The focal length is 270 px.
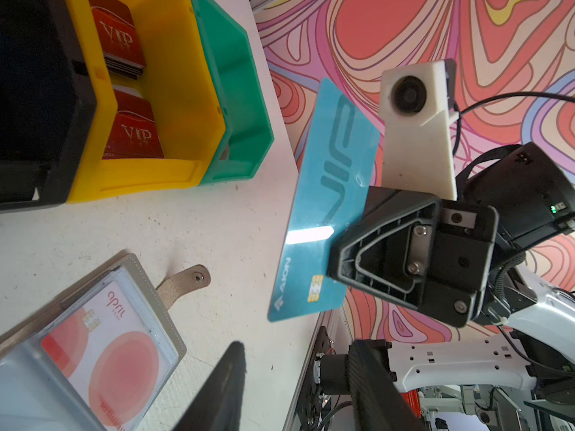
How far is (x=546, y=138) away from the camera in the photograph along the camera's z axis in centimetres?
55.3

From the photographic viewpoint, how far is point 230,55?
0.36 metres

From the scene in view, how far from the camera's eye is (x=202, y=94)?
24.7cm

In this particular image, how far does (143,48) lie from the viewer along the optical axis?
259mm

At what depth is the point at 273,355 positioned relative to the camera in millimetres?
402

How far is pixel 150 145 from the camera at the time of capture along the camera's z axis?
0.837 ft

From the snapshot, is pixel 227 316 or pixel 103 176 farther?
pixel 227 316

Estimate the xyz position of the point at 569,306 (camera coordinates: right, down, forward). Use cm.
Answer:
(32.2, 9.7, 29.3)

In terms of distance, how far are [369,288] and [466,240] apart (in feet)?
0.23

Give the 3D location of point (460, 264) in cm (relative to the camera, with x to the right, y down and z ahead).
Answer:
(10.4, 2.7, 15.5)

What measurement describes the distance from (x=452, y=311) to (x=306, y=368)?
0.40 meters

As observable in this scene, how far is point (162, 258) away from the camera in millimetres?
258

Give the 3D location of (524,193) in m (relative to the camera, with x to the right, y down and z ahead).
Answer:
(0.177, -0.016, 0.190)

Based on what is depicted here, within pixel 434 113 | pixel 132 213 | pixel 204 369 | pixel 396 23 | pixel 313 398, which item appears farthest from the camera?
pixel 396 23

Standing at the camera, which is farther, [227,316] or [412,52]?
[412,52]

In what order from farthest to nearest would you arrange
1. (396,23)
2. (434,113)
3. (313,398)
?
1. (396,23)
2. (313,398)
3. (434,113)

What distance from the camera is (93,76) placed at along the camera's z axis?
0.471ft

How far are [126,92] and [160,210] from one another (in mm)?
106

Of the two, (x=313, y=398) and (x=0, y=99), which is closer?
(x=0, y=99)

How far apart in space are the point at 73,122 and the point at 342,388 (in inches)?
20.17

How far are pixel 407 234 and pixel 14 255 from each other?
23.2 centimetres

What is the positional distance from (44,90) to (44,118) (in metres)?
0.01

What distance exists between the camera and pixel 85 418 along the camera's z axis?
17.2cm
